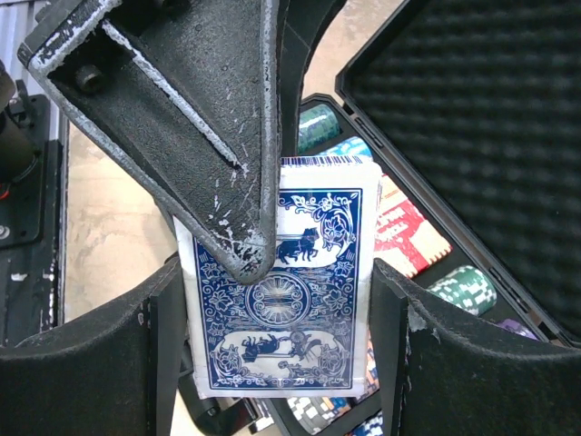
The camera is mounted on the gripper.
### Tell me how far into the scene the point at (487,67) sits, measured from the camera.
A) 274 centimeters B) 70 centimeters C) 36 centimeters D) 139 centimeters
C) 36 centimeters

### Which is closest to the camera between the point at (162,357) and the point at (83,353)?
A) the point at (83,353) B) the point at (162,357)
A) the point at (83,353)

### Depth of the point at (277,210) from the viewer?
A) 36 centimeters B) 11 centimeters C) 6 centimeters D) 20 centimeters
B) 11 centimeters

### Depth reading at the point at (181,418)?
A) 32 centimeters B) 15 centimeters
A) 32 centimeters

### Can you tell how far the point at (207,89) is from the camera?
A) 11 centimeters B) 19 centimeters C) 6 centimeters D) 35 centimeters
A) 11 centimeters

